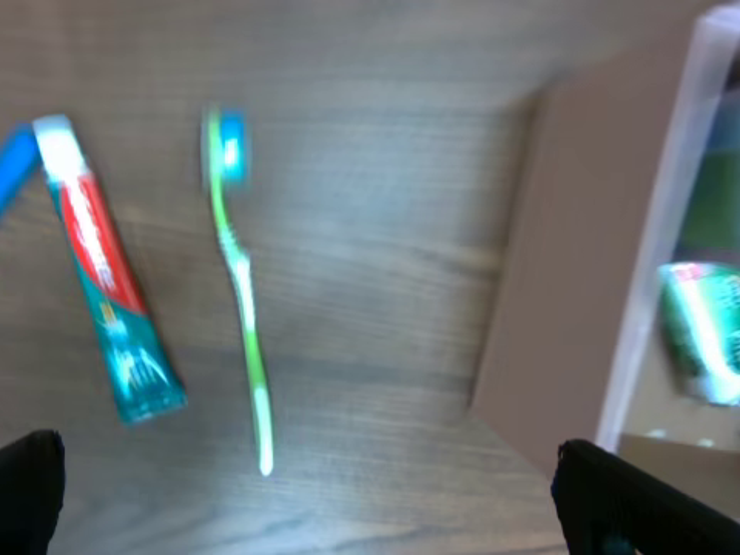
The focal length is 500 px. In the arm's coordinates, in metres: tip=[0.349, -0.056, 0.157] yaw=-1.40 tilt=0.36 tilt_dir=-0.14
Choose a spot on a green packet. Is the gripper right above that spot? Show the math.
Green packet: pixel (734, 333)
Where the gripper would land: (274, 305)
Offset right in the picture ≈ 0.242 m
Offset up in the picture ≈ -0.012 m
Picture right, in the arm's axes = (cos(yaw), sin(yaw)) = (cos(-1.40), sin(-1.40)) = (0.170, -0.985)
Picture up, in the arm's axes = (-sin(yaw), cos(yaw)) = (0.985, 0.170)
Move = offset right × picture right + offset up × picture up = 0.242 × (0.170, -0.985) + (-0.012) × (0.985, 0.170) = (0.029, -0.240) m
Goal = tip + move = (0.349, -0.056) + (0.029, -0.240) = (0.378, -0.296) m
Distance to move = √(0.029² + (-0.240)²) = 0.242 m
Lined up (within 0.02 m)? 0.242 ≥ 0.02, so no
